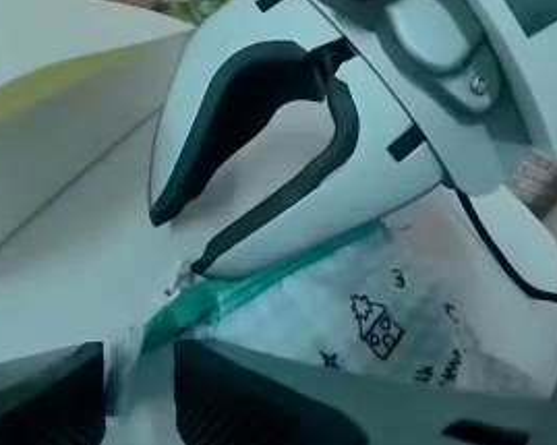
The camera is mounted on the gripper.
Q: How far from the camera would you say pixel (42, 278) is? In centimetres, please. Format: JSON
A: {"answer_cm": 10.5}
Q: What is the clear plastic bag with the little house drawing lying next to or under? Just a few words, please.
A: Under a white gripper with black fingers
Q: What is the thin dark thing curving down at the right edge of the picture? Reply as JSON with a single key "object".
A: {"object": "black cable"}
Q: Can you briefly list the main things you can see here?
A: White gripper with black fingers, printed plastic bag, black cable, dark jaws at the bottom edge
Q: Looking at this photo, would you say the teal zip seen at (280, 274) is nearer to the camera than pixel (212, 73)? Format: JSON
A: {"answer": false}
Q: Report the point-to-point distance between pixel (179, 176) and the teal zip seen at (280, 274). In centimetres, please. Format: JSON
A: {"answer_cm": 6.2}
